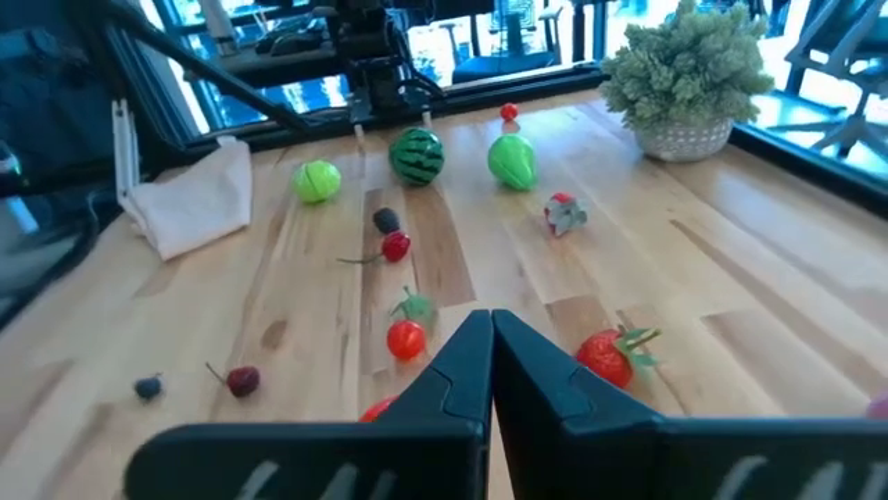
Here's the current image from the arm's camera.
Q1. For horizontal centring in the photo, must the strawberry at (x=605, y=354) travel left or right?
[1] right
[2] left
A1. [2] left

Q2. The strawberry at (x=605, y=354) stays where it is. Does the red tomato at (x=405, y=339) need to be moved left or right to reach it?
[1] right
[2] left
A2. [1] right

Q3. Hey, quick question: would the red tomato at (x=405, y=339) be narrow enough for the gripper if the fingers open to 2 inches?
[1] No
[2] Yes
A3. [2] Yes

